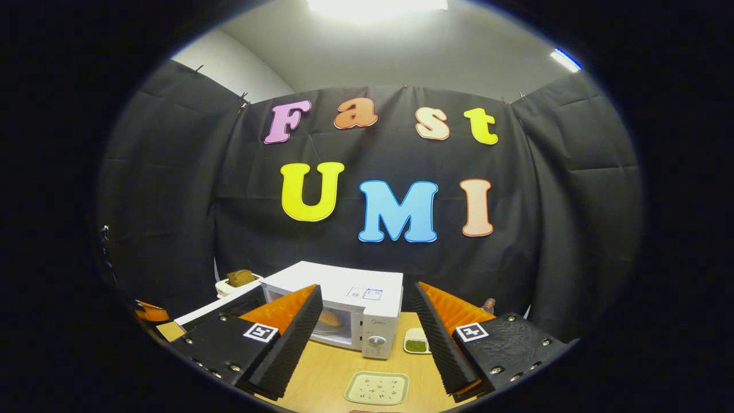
Q1. From this vantage point, how far off is point (363, 340)? Give it in centimetres. A rough figure will do. Answer in JSON.
A1. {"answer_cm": 35}

Q2. What is the depth value of point (338, 187)? Give it in centimetres. A rough figure will do. Answer in JSON.
A2. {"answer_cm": 80}

Q3. How far back from the lens is point (430, 149)? Give it in centimetres. A rough figure will do. Answer in JSON.
A3. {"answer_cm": 79}

Q4. Report the depth value at point (341, 86). Give it in centimetres. A rough figure will do. Answer in JSON.
A4. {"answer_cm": 85}

Q5. Out of point (265, 197) and point (244, 274), which one is the farther away? Answer in JSON.
A5. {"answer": "point (265, 197)"}

